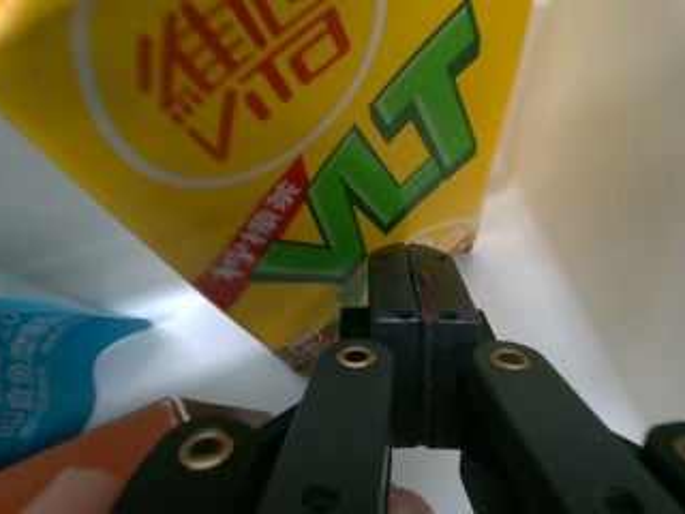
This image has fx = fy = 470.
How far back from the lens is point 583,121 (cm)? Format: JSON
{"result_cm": 10.0}
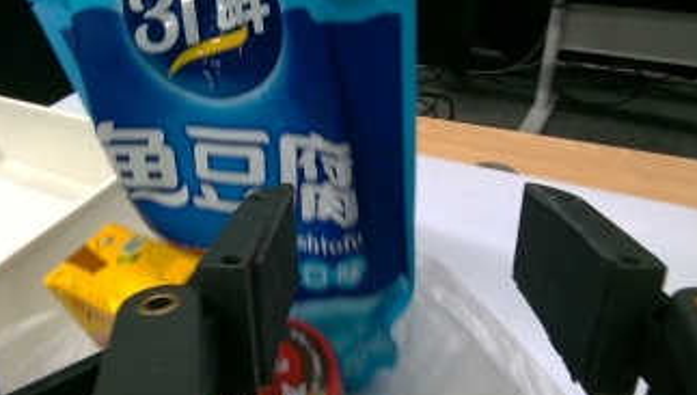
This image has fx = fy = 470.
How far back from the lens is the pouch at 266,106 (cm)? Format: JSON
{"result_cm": 17.9}
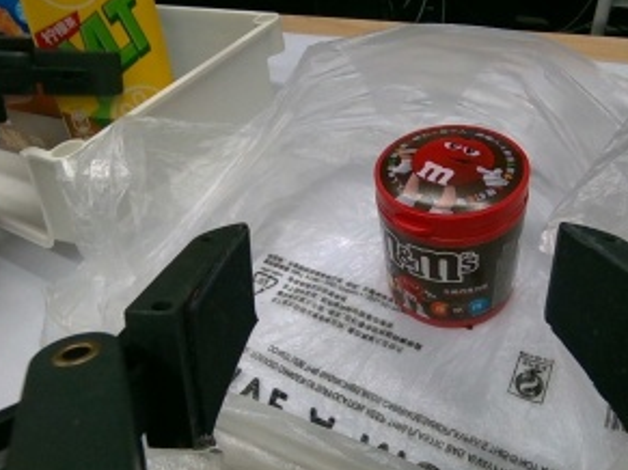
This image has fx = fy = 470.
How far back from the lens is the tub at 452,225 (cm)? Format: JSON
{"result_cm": 17.3}
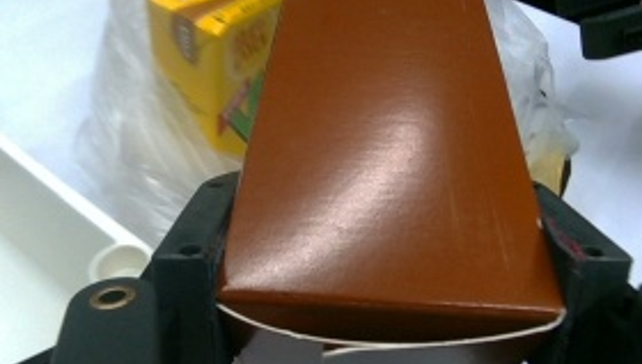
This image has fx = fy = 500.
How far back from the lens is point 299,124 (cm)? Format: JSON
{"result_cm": 9.7}
